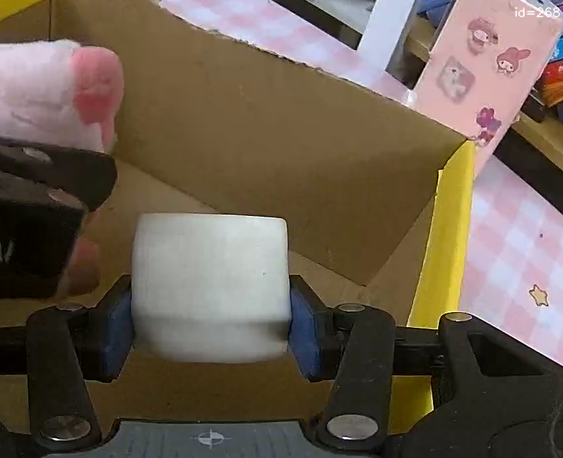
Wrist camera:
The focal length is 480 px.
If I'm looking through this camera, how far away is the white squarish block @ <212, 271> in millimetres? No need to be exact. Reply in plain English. It's 119 mm away.
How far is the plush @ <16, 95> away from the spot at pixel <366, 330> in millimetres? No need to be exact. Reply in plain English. Approximately 101 mm.
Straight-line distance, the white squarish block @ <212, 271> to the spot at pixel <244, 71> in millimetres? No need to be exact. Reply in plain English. About 131 mm.
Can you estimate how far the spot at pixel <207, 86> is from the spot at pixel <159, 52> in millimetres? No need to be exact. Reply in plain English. My estimate is 31 mm.
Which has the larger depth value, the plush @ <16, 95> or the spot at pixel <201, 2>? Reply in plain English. The spot at pixel <201, 2>, it's more distant.
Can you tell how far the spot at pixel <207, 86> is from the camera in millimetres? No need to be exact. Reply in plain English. Approximately 232 mm.
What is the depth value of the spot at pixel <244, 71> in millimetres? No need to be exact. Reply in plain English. Its depth is about 220 mm.
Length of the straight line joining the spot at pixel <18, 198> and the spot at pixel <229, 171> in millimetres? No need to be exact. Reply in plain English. Roughly 195 mm.
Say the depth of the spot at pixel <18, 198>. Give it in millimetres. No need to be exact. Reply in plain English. Somewhere near 70 mm.
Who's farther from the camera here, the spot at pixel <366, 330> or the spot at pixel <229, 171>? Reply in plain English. I think the spot at pixel <229, 171>.
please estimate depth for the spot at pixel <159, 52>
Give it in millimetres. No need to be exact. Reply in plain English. Looks like 228 mm.
